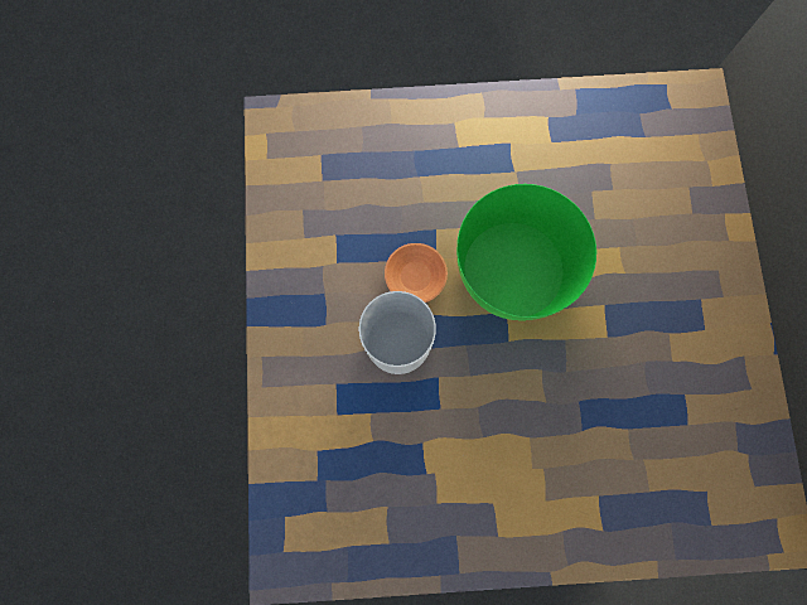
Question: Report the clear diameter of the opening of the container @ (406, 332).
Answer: 10.9 centimeters

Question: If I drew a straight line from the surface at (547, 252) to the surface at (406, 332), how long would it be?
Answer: 28.2 centimeters

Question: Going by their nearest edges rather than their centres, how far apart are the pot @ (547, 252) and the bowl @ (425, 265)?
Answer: 2.3 centimeters

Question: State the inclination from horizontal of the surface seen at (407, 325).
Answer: 0°

